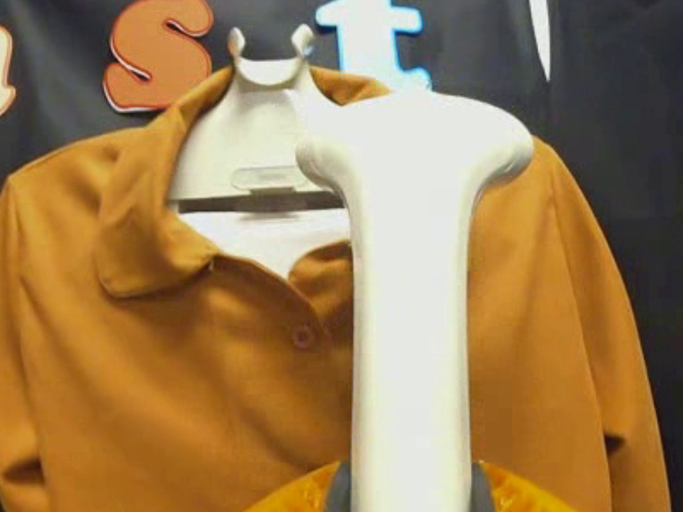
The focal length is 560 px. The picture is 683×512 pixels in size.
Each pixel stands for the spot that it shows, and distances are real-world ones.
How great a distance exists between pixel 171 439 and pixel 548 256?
25.9 centimetres

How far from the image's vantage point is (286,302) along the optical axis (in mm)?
308

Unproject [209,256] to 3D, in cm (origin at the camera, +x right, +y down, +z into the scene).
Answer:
(-7.5, 0.1, 30.8)

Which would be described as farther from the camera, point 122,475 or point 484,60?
point 484,60

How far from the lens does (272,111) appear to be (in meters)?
0.36

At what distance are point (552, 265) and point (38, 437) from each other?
343 mm

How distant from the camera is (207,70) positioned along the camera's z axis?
90.4cm

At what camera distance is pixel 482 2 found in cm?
104.5

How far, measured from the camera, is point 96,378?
0.29 metres

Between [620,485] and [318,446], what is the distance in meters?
0.20

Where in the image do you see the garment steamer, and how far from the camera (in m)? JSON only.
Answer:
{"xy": [408, 342], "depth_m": 0.129}

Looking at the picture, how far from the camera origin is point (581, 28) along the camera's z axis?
923 mm

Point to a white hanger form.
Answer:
(246,127)

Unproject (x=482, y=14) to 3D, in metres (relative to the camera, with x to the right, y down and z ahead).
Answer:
(0.282, -0.578, 1.038)

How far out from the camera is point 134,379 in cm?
29.4

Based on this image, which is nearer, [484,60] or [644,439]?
[644,439]

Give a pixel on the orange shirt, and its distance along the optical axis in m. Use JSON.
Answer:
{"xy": [164, 374], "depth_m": 0.296}

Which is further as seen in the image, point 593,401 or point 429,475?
point 593,401

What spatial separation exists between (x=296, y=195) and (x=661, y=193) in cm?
63.8

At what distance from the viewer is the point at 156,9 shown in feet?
2.94
